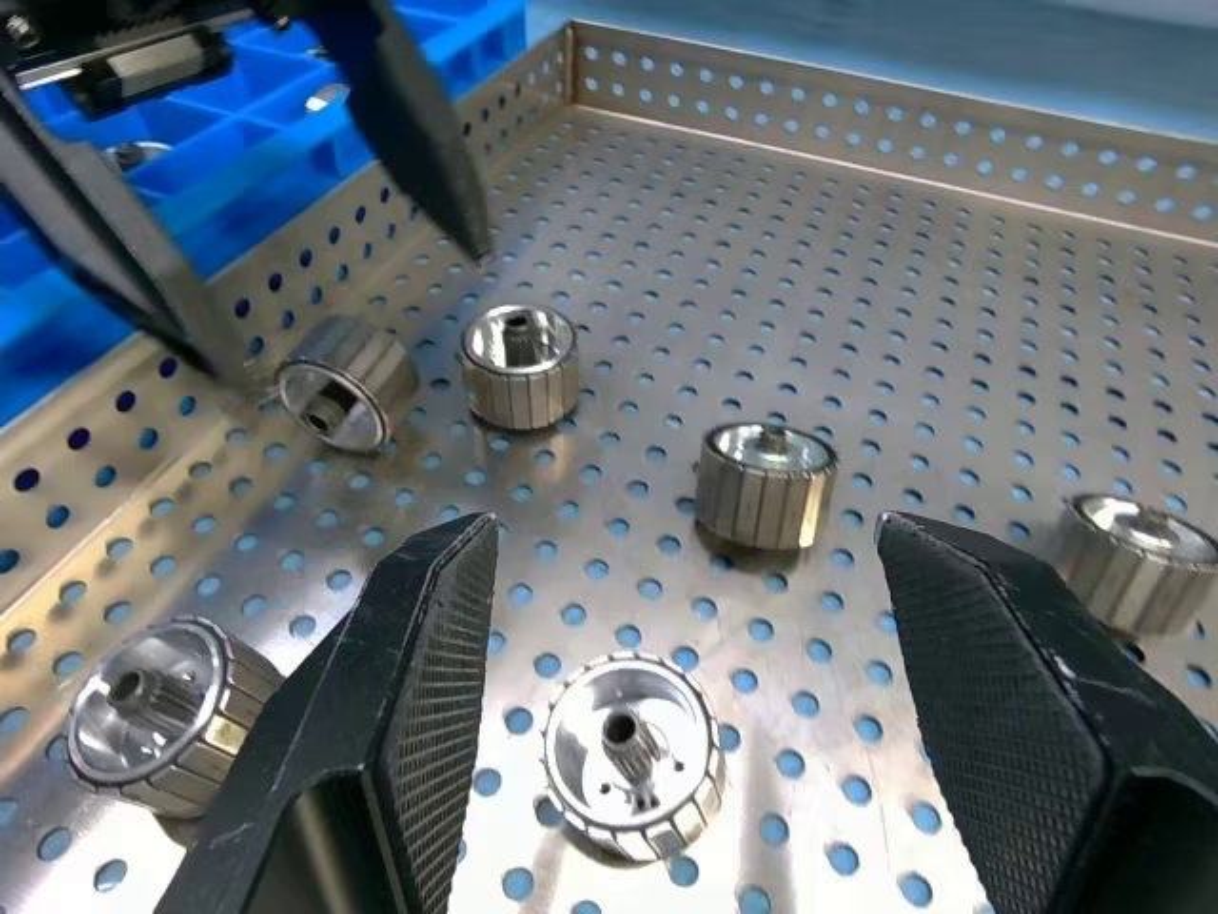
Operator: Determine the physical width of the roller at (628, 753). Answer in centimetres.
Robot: Approx. 4 cm.
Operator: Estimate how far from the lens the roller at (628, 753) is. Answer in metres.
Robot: Approx. 0.15 m.
